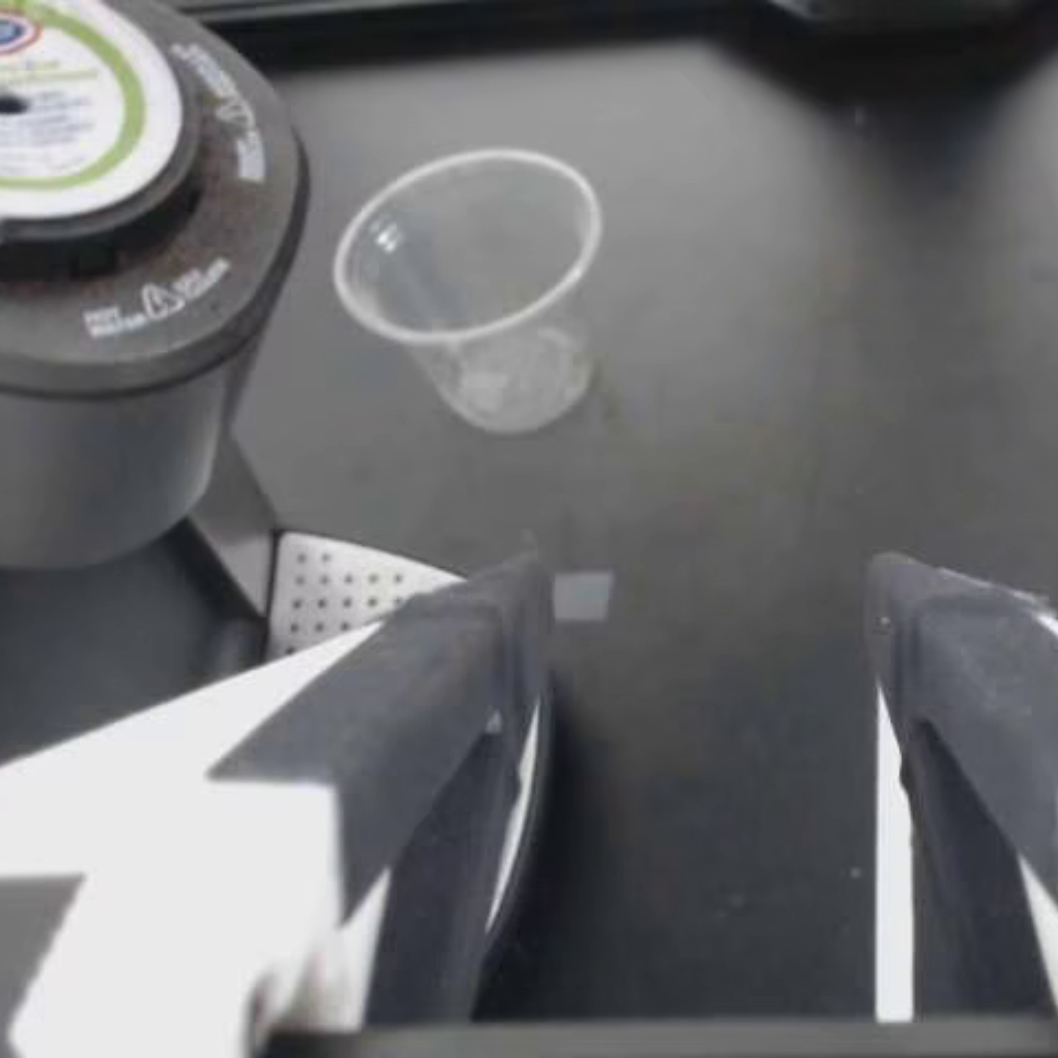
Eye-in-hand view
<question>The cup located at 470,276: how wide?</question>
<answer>About 9.4 centimetres.</answer>
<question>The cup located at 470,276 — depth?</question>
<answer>About 53.2 centimetres.</answer>
